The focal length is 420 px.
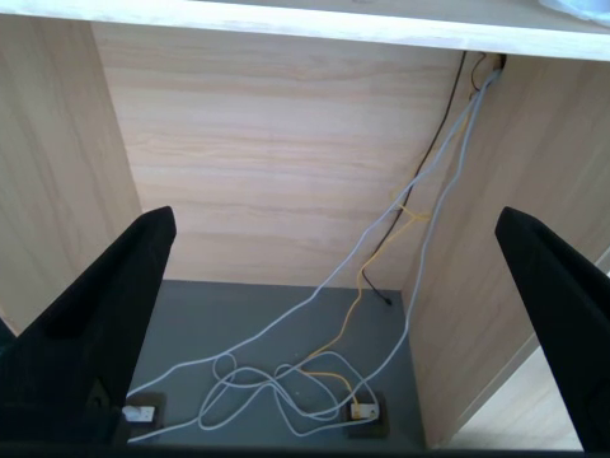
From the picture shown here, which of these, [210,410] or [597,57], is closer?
[597,57]

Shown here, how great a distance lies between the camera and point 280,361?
108.5 cm

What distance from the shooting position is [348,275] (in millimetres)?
1196

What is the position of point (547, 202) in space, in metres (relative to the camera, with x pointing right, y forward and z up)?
(0.341, 0.600, 0.036)

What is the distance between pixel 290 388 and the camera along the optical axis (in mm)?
1044

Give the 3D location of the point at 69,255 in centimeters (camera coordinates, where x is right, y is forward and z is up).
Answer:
(-39.6, 72.8, -4.5)

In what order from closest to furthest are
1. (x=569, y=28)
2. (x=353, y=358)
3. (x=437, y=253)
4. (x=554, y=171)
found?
(x=569, y=28), (x=554, y=171), (x=437, y=253), (x=353, y=358)

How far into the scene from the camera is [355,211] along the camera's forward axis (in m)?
1.038

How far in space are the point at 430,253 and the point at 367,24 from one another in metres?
0.802

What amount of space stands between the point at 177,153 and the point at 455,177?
1.943 feet

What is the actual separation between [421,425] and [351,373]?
20.1cm

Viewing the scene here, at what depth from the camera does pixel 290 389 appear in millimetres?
1041

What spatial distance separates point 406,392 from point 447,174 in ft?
1.772

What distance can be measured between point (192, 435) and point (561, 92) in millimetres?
977

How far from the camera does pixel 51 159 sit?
66.3cm

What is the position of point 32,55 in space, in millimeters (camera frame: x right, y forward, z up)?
(-378, 607, 241)

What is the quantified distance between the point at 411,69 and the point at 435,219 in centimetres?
35.7

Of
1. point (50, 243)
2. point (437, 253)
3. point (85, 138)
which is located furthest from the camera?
point (437, 253)

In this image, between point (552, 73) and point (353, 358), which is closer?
point (552, 73)

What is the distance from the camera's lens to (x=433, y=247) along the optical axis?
0.998m

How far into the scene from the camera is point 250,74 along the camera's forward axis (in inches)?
31.81

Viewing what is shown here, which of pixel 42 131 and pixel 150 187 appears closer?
pixel 42 131

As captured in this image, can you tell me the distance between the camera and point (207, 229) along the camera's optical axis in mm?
1084
